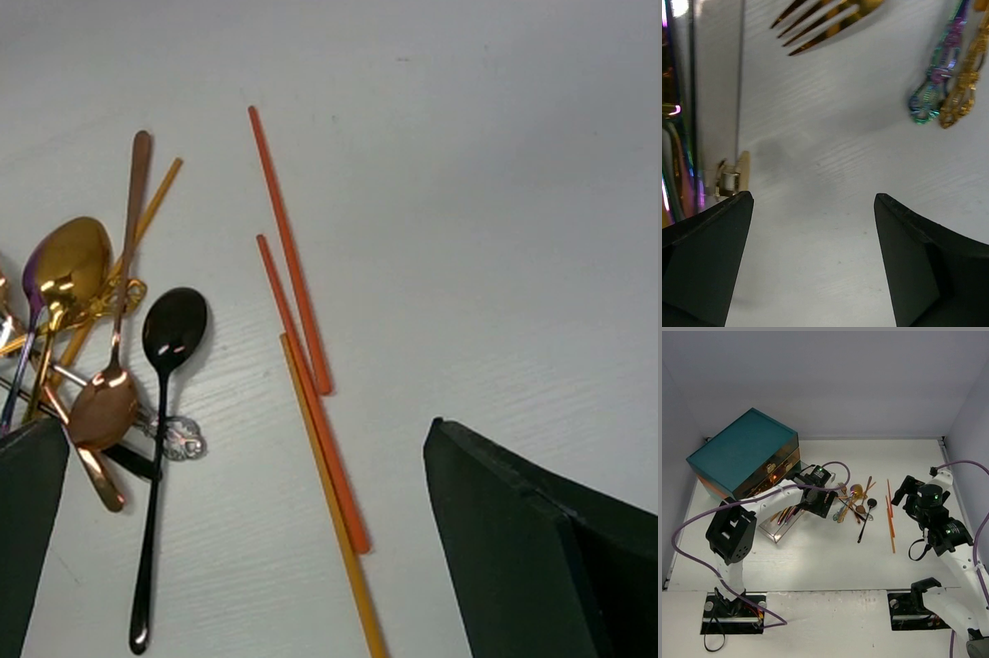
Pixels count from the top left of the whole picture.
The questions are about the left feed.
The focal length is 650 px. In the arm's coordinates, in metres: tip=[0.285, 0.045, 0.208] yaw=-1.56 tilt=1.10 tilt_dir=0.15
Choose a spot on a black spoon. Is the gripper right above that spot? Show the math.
Black spoon: pixel (156, 463)
Where the gripper would land: (352, 466)
Gap right in the picture ≈ -0.110 m
Gap up in the picture ≈ 0.002 m
Picture right, in the arm's axes = (cos(yaw), sin(yaw)) = (cos(-1.56), sin(-1.56)) = (0.011, -1.000)
Picture up, in the arm's axes = (-sin(yaw), cos(yaw)) = (1.000, 0.011)
Move = gap right * picture right + gap up * picture up = -0.110 * (0.011, -1.000) + 0.002 * (1.000, 0.011) = (0.001, 0.110) m
Target = tip + move = (0.285, 0.045) + (0.001, 0.110) = (0.286, 0.155) m
Length of the move = sqrt(0.001^2 + 0.110^2) = 0.110 m
Lined up (within 0.02 m)? 0.110 >= 0.02, so no
